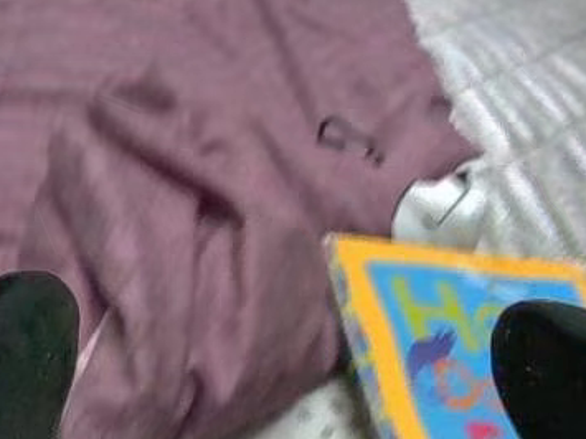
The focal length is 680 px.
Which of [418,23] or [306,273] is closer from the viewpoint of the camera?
[306,273]

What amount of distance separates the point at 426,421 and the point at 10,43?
411 mm

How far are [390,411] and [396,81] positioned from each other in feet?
1.111

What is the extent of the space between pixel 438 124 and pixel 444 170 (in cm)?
6.8

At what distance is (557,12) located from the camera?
88.8 cm

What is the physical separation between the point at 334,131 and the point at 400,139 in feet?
0.149

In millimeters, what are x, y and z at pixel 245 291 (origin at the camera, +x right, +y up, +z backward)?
(-18, -27, -247)

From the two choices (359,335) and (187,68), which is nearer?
(359,335)

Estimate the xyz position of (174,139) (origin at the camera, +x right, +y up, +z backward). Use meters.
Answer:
(-0.052, 0.035, -0.294)

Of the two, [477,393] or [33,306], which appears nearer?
[33,306]

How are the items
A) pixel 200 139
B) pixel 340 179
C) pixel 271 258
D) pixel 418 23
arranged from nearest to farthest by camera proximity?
pixel 271 258 → pixel 200 139 → pixel 340 179 → pixel 418 23

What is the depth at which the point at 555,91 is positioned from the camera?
0.679 metres

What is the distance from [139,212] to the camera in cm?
26.3

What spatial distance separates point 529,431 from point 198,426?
5.86 inches

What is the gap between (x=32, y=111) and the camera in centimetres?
41.4

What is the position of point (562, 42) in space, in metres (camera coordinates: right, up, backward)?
(0.303, 0.199, -0.802)

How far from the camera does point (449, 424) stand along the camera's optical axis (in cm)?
28.7

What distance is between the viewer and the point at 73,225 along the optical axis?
0.879ft

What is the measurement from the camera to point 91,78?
47.4cm

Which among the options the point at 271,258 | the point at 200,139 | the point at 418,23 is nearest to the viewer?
the point at 271,258

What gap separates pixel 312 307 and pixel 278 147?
0.093m

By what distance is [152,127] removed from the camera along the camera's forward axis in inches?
11.64

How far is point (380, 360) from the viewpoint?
30.2 cm
